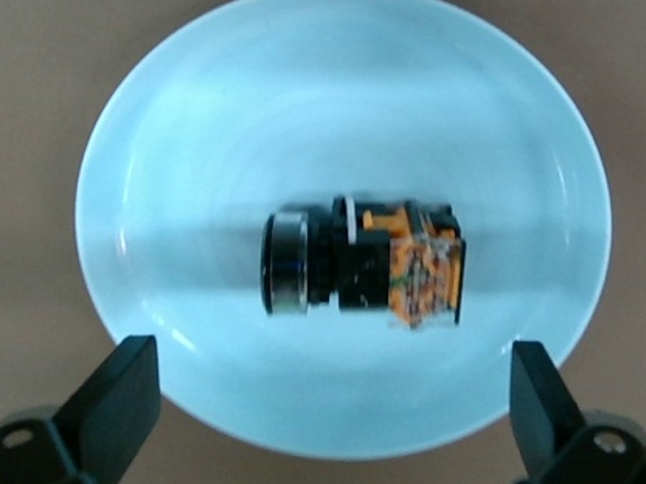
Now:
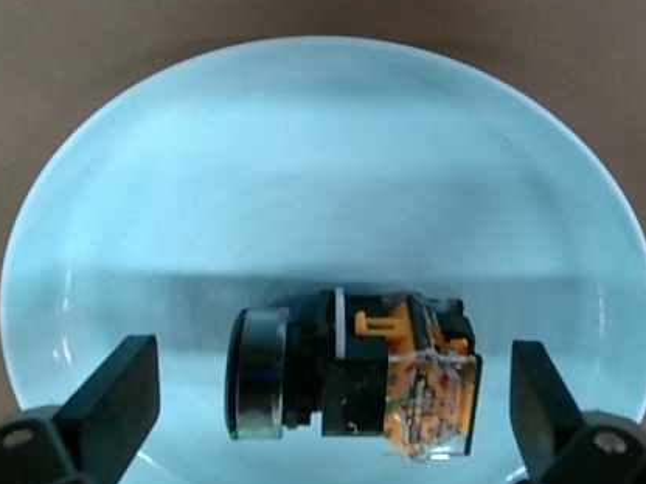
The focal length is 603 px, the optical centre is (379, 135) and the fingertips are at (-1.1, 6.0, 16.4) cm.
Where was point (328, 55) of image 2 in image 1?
[341, 0]
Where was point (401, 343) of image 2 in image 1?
[400, 234]
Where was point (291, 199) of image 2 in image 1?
[309, 123]
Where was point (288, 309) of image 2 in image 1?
[307, 212]
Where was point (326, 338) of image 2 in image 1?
[341, 228]
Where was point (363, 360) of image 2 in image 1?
[370, 244]
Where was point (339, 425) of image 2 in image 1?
[352, 300]
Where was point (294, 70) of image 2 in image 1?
[309, 14]
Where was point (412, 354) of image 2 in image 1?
[409, 239]
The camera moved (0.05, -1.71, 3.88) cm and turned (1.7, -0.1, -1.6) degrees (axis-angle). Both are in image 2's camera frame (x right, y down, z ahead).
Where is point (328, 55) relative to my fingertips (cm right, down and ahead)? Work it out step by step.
Match in image 1: (341, 0)
Lens distortion: small
Without the rotation = (341, 0) rotated by (-1.7, 0.1, 1.6) degrees = (346, 18)
Disparity in y = 18 - 55 = -37 px
Pixels from centre = 18 - 135 = -117 px
Depth = (focal length * move down - pixels from centre * move ahead) / disparity = (603 * (-1.71) - (-117) * 3.88) / (-37) = (-1031.13 - (-453.96)) / (-37) = -577.17 / (-37) = 15.6 cm
Right of the camera = (x - centre x) * depth / focal length = (328 - 379) * 15.6 / 603 = -1.3 cm
Down from the camera = (y - centre y) * depth / focal length = (55 - 135) * 15.6 / 603 = -2.1 cm
Offset = (right, down, depth) - fingertips = (-1.3, -2.1, 15.6) - (-1.1, 6.0, 16.4) = (-0.2, -8.1, -0.8) cm
Would closing now pinch that exact spot? no
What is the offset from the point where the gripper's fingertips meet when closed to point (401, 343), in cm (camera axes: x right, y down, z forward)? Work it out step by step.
Match in image 1: (400, 234)
Lens distortion: small
Without the rotation = (400, 234) rotated by (-1.7, 0.1, 1.6) degrees = (398, 253)
Disparity in y = 253 - 343 = -90 px
Pixels from centre = 253 - 135 = 118 px
Depth = (focal length * move down - pixels from centre * move ahead) / disparity = (603 * (-1.71) - 118 * 3.88) / (-90) = (-1031.13 - 457.84) / (-90) = -1488.97 / (-90) = 16.5 cm
Right of the camera = (x - centre x) * depth / focal length = (401 - 379) * 16.5 / 603 = 0.6 cm
Down from the camera = (y - centre y) * depth / focal length = (343 - 135) * 16.5 / 603 = 5.7 cm
Offset = (right, down, depth) - fingertips = (0.6, 5.7, 16.5) - (-1.1, 6.0, 16.4) = (1.7, -0.3, 0.1) cm
Would closing now pinch that exact spot? yes
